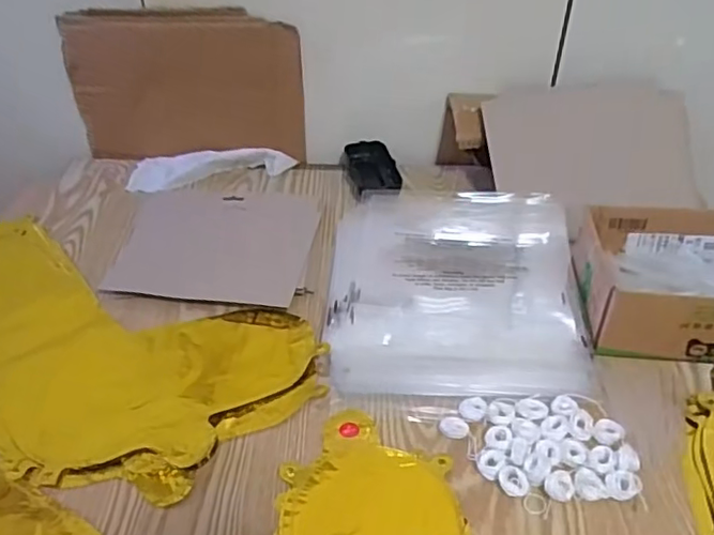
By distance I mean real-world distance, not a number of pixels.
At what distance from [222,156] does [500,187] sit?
336mm

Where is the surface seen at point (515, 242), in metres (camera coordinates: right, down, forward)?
(0.155, -0.023, 0.645)

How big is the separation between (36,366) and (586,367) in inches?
18.23

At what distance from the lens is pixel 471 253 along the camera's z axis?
63.7 cm

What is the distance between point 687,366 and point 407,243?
10.62 inches

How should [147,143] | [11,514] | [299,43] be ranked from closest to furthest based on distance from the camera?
[11,514], [299,43], [147,143]

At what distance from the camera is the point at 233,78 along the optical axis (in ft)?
2.509

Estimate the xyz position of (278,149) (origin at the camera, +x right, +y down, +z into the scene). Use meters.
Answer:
(-0.103, -0.149, 0.804)

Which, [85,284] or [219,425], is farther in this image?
[85,284]

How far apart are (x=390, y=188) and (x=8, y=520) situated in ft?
1.658

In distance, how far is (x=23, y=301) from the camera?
1.952ft

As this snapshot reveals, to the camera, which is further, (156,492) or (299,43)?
(299,43)

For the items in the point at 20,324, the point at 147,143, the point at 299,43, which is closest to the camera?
the point at 20,324

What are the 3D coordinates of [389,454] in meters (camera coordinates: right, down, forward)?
(0.022, 0.138, 0.456)

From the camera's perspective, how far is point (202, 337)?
21.85 inches

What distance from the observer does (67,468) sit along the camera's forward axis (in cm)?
44.1

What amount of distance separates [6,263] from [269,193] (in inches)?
11.87

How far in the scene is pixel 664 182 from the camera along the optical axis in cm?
70.1

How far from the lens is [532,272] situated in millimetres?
605

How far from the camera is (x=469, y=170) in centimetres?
79.5

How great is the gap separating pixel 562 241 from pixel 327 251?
0.765ft

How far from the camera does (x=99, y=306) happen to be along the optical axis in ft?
1.932
